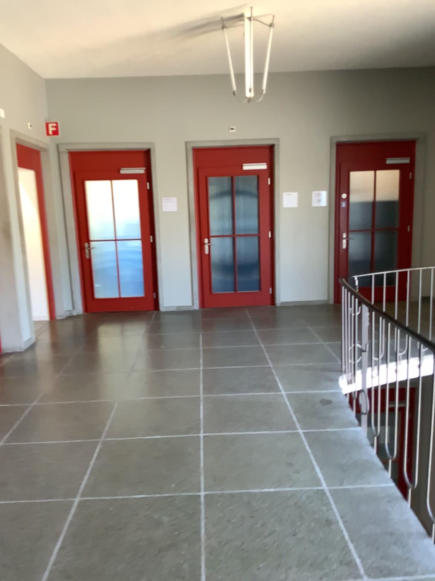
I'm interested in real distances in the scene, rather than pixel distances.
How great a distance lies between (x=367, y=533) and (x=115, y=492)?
4.38 feet

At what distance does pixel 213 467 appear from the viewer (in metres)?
2.88

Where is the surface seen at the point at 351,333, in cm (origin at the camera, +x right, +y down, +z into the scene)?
(98, 36, 348)

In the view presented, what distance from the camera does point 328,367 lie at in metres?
4.49

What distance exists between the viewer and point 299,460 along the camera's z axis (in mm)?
2924

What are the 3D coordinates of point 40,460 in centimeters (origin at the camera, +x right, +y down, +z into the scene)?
(-111, 111, 301)

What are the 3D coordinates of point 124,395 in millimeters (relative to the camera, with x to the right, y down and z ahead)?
(-775, 932, 4016)

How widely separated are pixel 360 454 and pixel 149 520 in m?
1.36

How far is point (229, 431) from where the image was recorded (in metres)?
3.34

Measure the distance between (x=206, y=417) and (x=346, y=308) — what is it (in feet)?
4.39

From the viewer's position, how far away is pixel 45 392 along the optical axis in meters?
4.10

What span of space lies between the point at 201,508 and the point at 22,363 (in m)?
3.09

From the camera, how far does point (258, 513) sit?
2.44 metres

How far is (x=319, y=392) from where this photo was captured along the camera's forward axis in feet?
12.9

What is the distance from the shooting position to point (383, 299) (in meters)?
4.59

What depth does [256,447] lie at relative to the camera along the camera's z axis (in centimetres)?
311

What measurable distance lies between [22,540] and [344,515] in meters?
1.58
